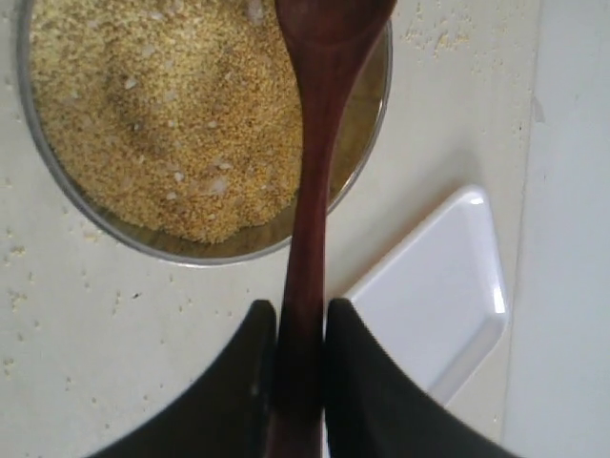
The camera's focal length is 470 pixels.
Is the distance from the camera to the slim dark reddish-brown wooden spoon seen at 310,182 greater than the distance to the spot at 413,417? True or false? true
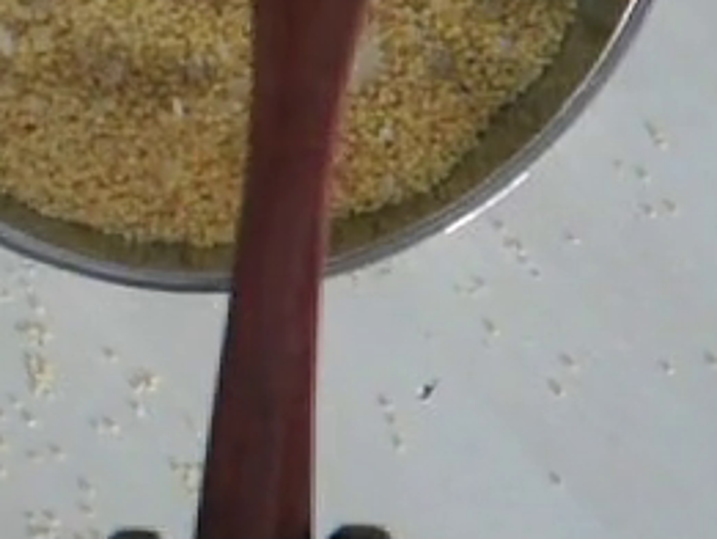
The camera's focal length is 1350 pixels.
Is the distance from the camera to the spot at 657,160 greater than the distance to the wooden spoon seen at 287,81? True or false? true
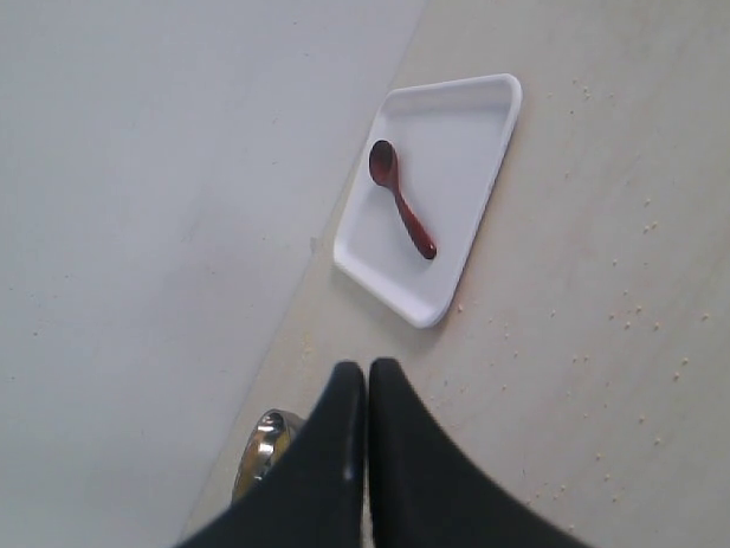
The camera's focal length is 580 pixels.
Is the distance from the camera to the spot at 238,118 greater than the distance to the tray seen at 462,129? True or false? true
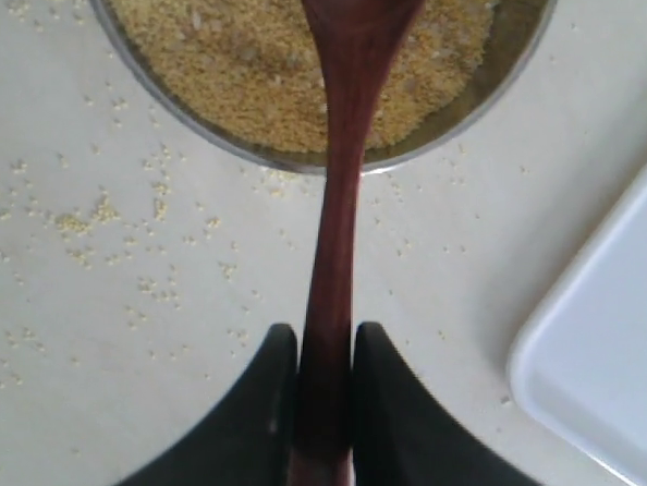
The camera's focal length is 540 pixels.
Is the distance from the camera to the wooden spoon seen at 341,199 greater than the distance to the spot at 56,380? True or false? false
